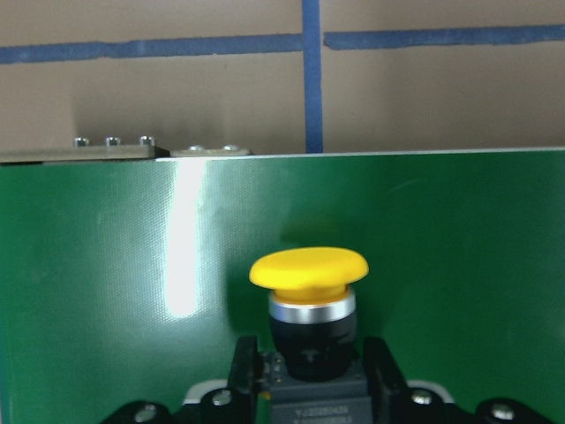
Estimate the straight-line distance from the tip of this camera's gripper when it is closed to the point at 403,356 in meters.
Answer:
0.041

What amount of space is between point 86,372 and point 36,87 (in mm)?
166

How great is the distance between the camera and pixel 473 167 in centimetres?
17.0

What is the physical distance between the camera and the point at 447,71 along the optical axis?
0.235 m

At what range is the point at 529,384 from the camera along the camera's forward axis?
0.175 meters

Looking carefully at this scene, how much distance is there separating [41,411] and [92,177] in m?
0.105

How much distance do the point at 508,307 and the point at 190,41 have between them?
213mm

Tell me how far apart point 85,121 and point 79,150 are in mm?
82

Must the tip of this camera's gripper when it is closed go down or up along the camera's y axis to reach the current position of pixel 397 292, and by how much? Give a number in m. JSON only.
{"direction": "up", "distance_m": 0.024}

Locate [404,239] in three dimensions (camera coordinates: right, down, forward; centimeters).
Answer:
(5.0, 1.1, 17.2)

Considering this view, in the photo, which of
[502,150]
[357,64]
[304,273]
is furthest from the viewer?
[357,64]

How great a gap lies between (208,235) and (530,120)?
195 millimetres

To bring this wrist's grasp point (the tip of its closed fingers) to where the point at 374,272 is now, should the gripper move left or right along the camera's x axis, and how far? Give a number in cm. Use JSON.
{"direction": "right", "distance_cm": 2.6}

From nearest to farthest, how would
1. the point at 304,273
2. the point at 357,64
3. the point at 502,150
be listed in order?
the point at 304,273, the point at 502,150, the point at 357,64

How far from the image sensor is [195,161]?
0.170 meters

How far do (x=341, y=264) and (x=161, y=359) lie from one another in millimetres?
91

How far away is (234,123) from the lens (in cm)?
23.8

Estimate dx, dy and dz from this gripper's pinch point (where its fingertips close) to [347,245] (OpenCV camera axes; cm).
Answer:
(1.4, -4.4, 1.2)

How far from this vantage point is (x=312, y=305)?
0.139 m

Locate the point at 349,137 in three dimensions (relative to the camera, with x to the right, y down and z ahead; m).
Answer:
(0.037, -0.044, 0.238)

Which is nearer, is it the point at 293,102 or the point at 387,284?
the point at 387,284

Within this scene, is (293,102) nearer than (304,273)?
No

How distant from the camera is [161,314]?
176 millimetres

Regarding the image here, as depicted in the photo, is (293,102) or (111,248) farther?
(293,102)

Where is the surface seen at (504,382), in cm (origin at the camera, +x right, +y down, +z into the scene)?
(9.4, 7.3, 17.5)

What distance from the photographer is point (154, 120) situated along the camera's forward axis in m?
0.239

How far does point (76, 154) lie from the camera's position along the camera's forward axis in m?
0.170
